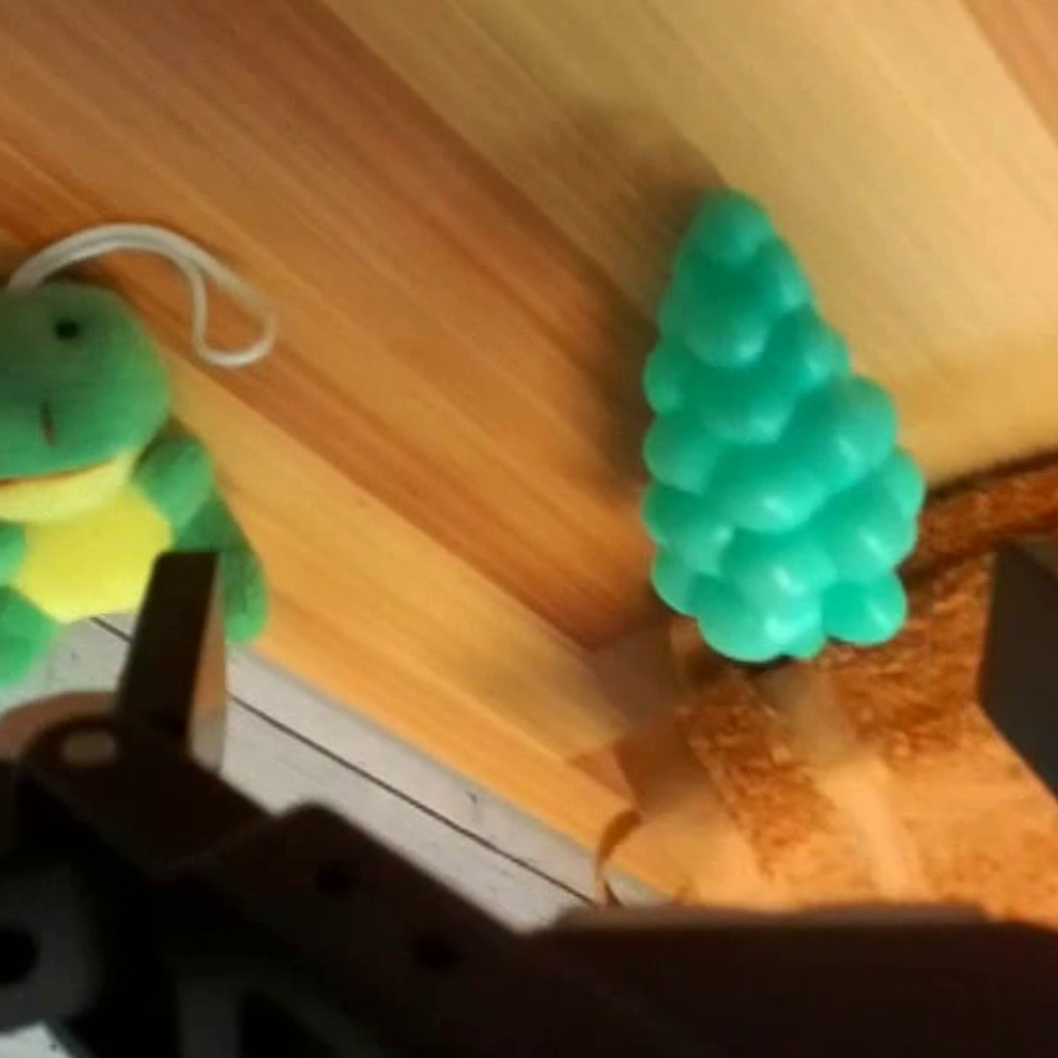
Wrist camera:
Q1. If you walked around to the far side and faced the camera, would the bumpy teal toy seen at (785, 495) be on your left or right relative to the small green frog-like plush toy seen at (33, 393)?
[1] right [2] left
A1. 2

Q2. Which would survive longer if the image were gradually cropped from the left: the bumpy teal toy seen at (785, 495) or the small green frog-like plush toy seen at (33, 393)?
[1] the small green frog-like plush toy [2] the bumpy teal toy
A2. 2

